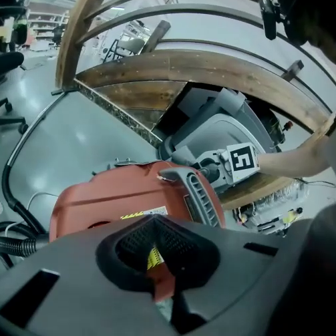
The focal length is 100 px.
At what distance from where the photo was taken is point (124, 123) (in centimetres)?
73.8

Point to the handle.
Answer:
(197, 196)

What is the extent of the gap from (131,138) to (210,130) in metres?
0.55

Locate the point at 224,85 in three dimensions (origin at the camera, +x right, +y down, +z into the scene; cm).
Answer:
(32.2, -44.0, 43.0)

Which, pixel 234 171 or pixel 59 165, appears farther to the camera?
pixel 59 165

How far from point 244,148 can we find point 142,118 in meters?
0.68

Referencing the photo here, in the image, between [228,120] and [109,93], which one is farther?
[109,93]

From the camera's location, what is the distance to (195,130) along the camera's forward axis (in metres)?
0.55

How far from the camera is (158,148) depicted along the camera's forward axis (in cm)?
80.6

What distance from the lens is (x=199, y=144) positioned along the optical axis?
0.57 metres

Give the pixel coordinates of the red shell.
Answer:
[115, 203]

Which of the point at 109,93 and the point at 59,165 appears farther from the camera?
the point at 109,93

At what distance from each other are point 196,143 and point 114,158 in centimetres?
49.4

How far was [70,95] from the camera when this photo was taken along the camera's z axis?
52.1 cm

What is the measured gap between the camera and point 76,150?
1.363ft

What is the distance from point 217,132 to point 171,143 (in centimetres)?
31.6

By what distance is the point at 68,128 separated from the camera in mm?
424

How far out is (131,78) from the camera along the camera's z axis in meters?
0.51

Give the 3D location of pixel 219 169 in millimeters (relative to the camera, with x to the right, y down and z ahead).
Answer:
(143, 6, 270)
